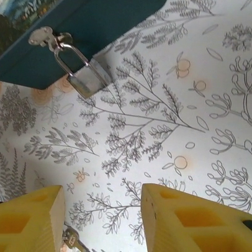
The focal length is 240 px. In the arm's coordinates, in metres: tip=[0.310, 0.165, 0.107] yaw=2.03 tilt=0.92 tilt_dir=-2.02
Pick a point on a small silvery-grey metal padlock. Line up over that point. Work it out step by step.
Small silvery-grey metal padlock: at (87, 78)
Spot straight below the gripper: (189, 179)
Error right in the image ≈ -0.069 m
Error up in the image ≈ 0.081 m
Image right, in the arm's axes = (cos(yaw), sin(yaw)) = (cos(2.03), sin(2.03)) = (-0.443, 0.896)
Image up, in the arm's axes = (-sin(yaw), cos(yaw)) = (-0.896, -0.443)
Move = error right * image right + error up * image up = -0.069 * (-0.443, 0.896) + 0.081 * (-0.896, -0.443) = (-0.042, -0.098) m
Target = tip + move = (0.310, 0.165) + (-0.042, -0.098) = (0.268, 0.067) m
Length of the move = sqrt((-0.042)^2 + (-0.098)^2) = 0.107 m
Lined up to begin with (within 0.02 m)? 0.107 >= 0.02, so no
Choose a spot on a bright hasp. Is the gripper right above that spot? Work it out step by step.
Bright hasp: at (45, 38)
Spot straight below the gripper: (189, 179)
Error right in the image ≈ -0.077 m
Error up in the image ≈ 0.106 m
Image right, in the arm's axes = (cos(yaw), sin(yaw)) = (cos(2.03), sin(2.03)) = (-0.443, 0.896)
Image up, in the arm's axes = (-sin(yaw), cos(yaw)) = (-0.896, -0.443)
Move = error right * image right + error up * image up = -0.077 * (-0.443, 0.896) + 0.106 * (-0.896, -0.443) = (-0.061, -0.116) m
Target = tip + move = (0.310, 0.165) + (-0.061, -0.116) = (0.249, 0.049) m
Length of the move = sqrt((-0.061)^2 + (-0.116)^2) = 0.131 m
Lined up (within 0.02 m)? 0.131 >= 0.02, so no
